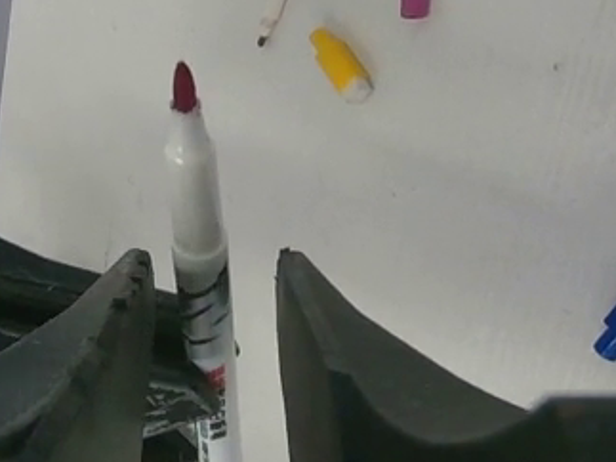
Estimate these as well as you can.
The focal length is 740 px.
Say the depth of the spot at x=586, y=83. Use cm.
27.4 cm
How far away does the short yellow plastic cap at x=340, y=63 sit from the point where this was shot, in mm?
338 mm
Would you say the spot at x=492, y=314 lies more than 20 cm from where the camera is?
Yes
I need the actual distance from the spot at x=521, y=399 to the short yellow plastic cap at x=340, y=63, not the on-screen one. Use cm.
16.0 cm
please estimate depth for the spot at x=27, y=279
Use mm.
150 mm
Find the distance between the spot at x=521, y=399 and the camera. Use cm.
30.1 cm
